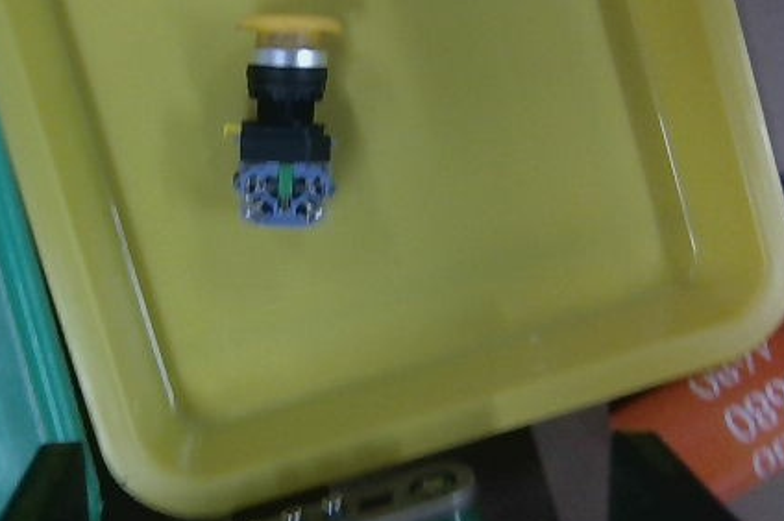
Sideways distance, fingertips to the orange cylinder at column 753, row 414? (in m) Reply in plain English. Laterally, the orange cylinder at column 753, row 414 lies away from the gripper tips by 0.157 meters to the right.
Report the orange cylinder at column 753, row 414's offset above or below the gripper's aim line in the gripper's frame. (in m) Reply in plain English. In the gripper's frame, the vertical correction needed to align with the orange cylinder at column 753, row 414 is 0.054 meters down.
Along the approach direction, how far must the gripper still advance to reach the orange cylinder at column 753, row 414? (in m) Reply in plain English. Moving straight along its axis, the tool tip reaches the level of the orange cylinder at column 753, row 414 after 0.141 meters.
